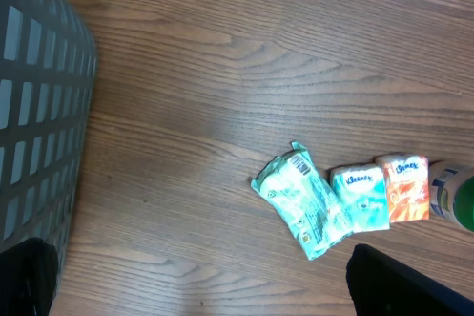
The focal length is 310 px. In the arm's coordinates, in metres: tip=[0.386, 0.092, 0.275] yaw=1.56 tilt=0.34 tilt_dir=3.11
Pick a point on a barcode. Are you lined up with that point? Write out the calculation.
Barcode: at (297, 161)
Where the gripper would land: (197, 148)
Offset right in the picture ≈ 0.114 m
Offset up in the picture ≈ -0.012 m
Picture right, in the arm's axes = (cos(yaw), sin(yaw)) = (cos(1.56), sin(1.56)) = (0.011, 1.000)
Picture up, in the arm's axes = (-sin(yaw), cos(yaw)) = (-1.000, 0.011)
Move = offset right * picture right + offset up * picture up = 0.114 * (0.011, 1.000) + (-0.012) * (-1.000, 0.011) = (0.013, 0.114) m
Target = tip + move = (0.386, 0.092) + (0.013, 0.114) = (0.399, 0.206) m
Distance to move = sqrt(0.013^2 + 0.114^2) = 0.115 m
Lined up (within 0.02 m)? 0.115 >= 0.02, so no
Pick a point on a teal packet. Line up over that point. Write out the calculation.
Teal packet: at (290, 184)
Where the gripper would land: (197, 148)
Offset right in the picture ≈ 0.107 m
Offset up in the picture ≈ -0.038 m
Picture right, in the arm's axes = (cos(yaw), sin(yaw)) = (cos(1.56), sin(1.56)) = (0.011, 1.000)
Picture up, in the arm's axes = (-sin(yaw), cos(yaw)) = (-1.000, 0.011)
Move = offset right * picture right + offset up * picture up = 0.107 * (0.011, 1.000) + (-0.038) * (-1.000, 0.011) = (0.039, 0.107) m
Target = tip + move = (0.386, 0.092) + (0.039, 0.107) = (0.425, 0.199) m
Distance to move = sqrt(0.039^2 + 0.107^2) = 0.114 m
Lined up already (within 0.02 m)? 0.114 >= 0.02, so no
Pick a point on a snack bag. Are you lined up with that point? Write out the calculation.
Snack bag: at (404, 167)
Where the gripper would land: (197, 148)
Offset right in the picture ≈ 0.236 m
Offset up in the picture ≈ -0.015 m
Picture right, in the arm's axes = (cos(yaw), sin(yaw)) = (cos(1.56), sin(1.56)) = (0.011, 1.000)
Picture up, in the arm's axes = (-sin(yaw), cos(yaw)) = (-1.000, 0.011)
Move = offset right * picture right + offset up * picture up = 0.236 * (0.011, 1.000) + (-0.015) * (-1.000, 0.011) = (0.018, 0.236) m
Target = tip + move = (0.386, 0.092) + (0.018, 0.236) = (0.404, 0.328) m
Distance to move = sqrt(0.018^2 + 0.236^2) = 0.237 m
Lined up (within 0.02 m)? 0.237 >= 0.02, so no
